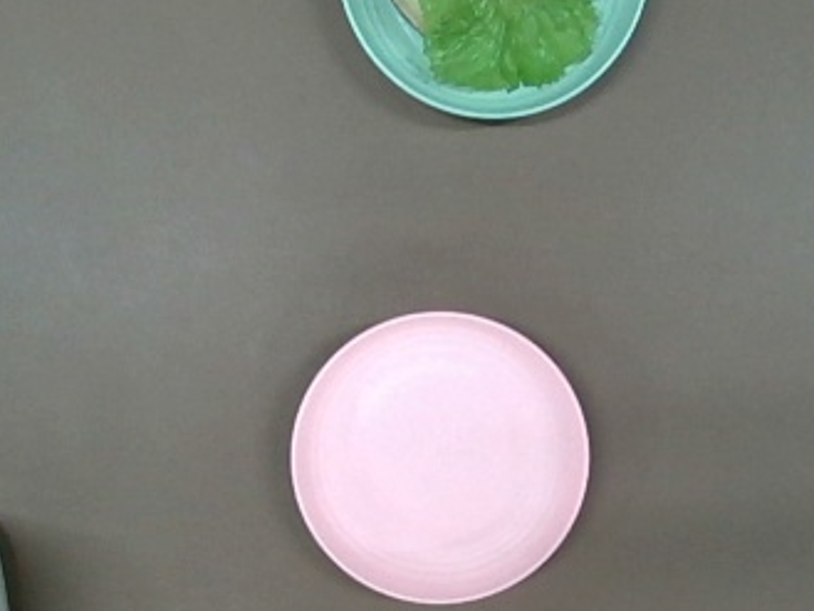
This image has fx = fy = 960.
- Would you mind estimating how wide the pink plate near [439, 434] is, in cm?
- 19.8 centimeters.
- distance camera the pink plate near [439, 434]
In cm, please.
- 65.9 centimeters.
